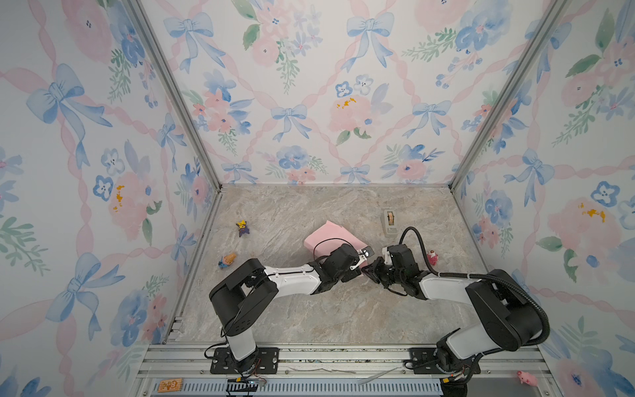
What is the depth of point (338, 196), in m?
1.212
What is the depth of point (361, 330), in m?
0.817
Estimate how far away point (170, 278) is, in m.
0.882
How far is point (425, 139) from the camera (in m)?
1.084
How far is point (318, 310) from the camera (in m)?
0.859
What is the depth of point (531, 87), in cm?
82.8
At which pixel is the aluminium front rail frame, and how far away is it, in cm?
(517, 370), 73.3 cm
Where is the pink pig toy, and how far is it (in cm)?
(523, 376), 71.3 cm
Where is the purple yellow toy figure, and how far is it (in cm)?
(242, 228), 104.4 cm
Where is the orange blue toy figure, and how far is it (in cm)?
(227, 260), 94.5 cm
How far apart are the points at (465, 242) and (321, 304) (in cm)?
66.2
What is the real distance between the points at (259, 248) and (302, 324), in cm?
35.0
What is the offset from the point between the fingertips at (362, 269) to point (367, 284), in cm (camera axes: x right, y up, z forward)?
1.7, -5.4, -1.1
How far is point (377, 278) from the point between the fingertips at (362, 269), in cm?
10.1
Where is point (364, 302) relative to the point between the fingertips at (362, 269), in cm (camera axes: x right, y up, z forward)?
0.0, -10.6, -5.7
